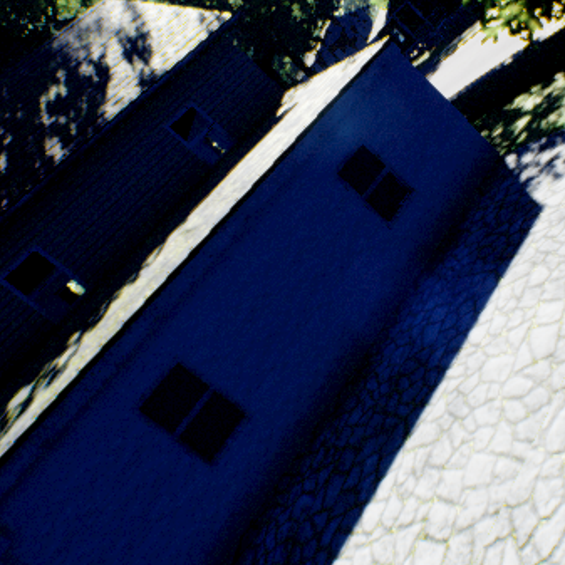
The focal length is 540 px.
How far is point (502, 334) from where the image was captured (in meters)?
6.47

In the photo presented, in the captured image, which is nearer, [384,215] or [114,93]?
[384,215]

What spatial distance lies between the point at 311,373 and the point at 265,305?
1.39 metres

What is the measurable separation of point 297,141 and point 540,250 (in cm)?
473

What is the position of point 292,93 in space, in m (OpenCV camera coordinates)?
(0.27, -5.12, 14.05)

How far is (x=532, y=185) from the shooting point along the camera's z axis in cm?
846

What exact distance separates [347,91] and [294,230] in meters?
2.94

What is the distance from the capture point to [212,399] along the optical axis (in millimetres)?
9401

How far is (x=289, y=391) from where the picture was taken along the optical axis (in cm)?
944

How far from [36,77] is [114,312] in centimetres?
1073

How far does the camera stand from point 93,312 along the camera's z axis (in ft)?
36.8

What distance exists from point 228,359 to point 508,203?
212 inches

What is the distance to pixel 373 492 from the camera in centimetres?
676

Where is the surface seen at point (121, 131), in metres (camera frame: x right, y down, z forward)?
(-3.89, -3.81, 13.84)

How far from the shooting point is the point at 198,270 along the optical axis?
9108 millimetres

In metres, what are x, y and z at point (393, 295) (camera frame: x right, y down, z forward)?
(2.10, 0.23, 10.00)

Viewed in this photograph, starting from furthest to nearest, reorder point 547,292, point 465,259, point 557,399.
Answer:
point 465,259 > point 547,292 > point 557,399

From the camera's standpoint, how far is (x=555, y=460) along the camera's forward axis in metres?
4.59

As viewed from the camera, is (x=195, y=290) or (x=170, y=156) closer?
(x=195, y=290)

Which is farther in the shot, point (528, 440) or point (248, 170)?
point (248, 170)

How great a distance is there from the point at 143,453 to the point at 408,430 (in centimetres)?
408

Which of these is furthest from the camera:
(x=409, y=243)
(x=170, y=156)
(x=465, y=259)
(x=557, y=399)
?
(x=170, y=156)

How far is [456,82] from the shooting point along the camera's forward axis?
69.8ft
